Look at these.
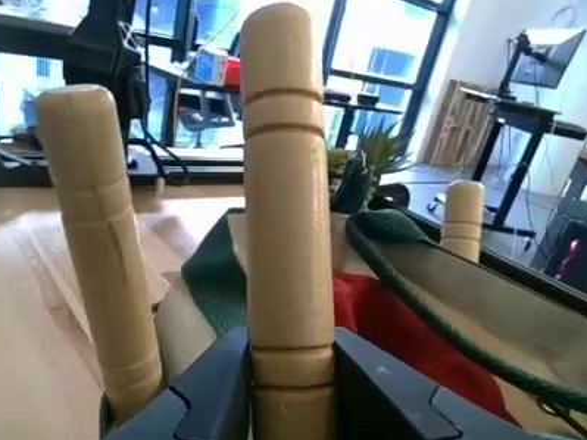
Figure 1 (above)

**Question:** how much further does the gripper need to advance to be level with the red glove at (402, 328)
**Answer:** 7.2 centimetres

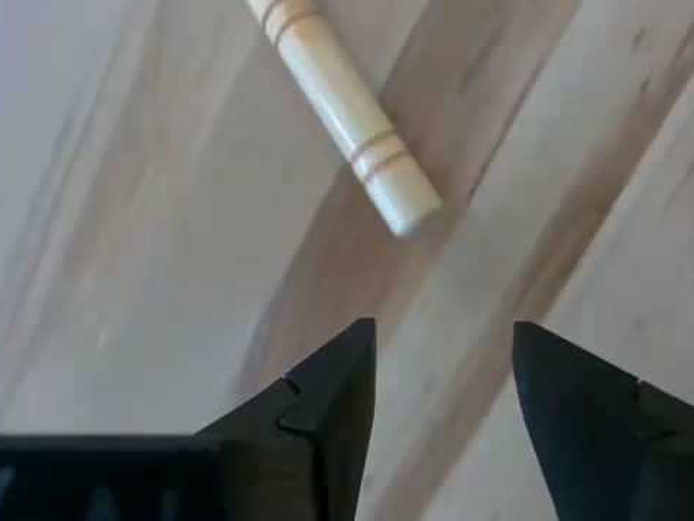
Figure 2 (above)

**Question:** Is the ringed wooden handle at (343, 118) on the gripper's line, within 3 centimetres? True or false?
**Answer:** false

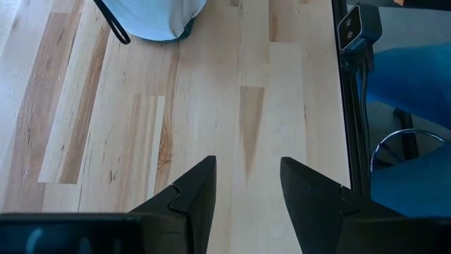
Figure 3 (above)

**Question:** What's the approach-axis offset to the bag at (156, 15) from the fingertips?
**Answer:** 17.8 centimetres

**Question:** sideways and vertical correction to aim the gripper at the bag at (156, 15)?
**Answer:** 8.8 centimetres left, then 8.7 centimetres up

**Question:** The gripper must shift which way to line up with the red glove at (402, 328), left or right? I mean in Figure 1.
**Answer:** right

